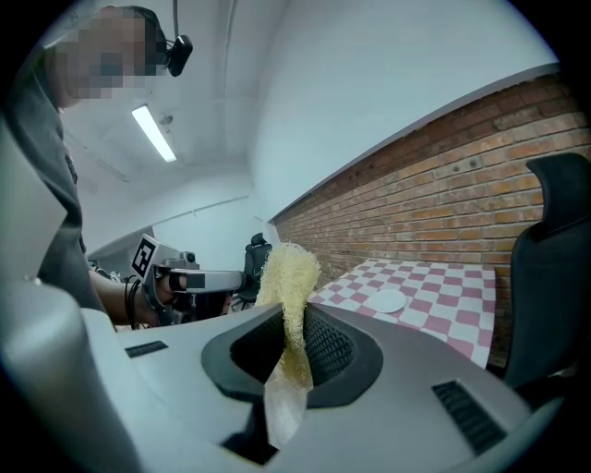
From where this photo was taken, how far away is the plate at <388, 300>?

It's roughly 0.483 m from the lens.

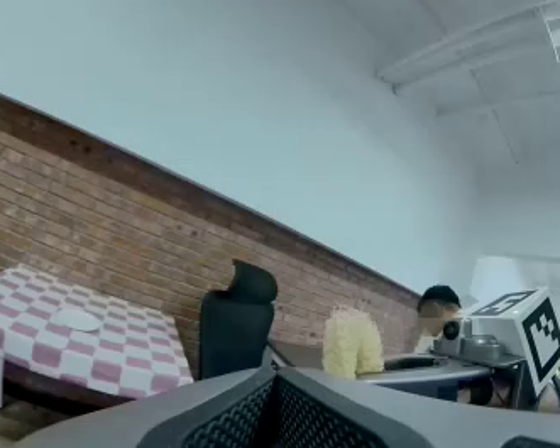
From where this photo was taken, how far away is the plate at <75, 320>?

It's roughly 0.697 m from the lens.

